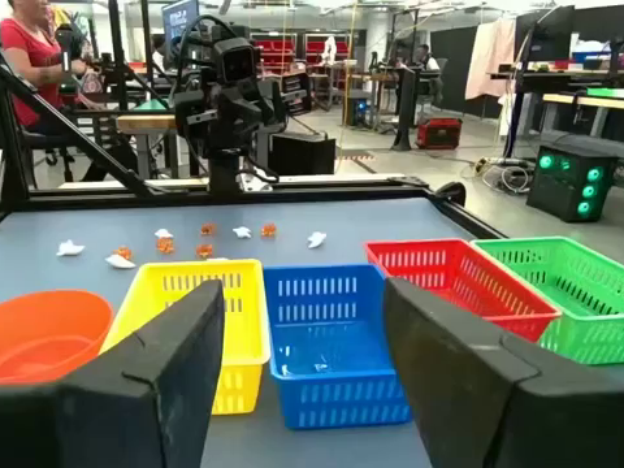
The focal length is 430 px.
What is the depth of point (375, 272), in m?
0.38
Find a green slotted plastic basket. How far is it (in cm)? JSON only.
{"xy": [618, 325], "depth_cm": 32.1}
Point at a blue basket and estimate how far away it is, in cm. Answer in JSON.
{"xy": [311, 356], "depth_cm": 35.6}
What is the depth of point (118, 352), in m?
0.07
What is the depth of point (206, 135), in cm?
57.1
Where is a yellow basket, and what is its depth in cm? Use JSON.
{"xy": [167, 280], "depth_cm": 39.7}
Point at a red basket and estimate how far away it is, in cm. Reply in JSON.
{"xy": [441, 265], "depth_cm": 45.5}
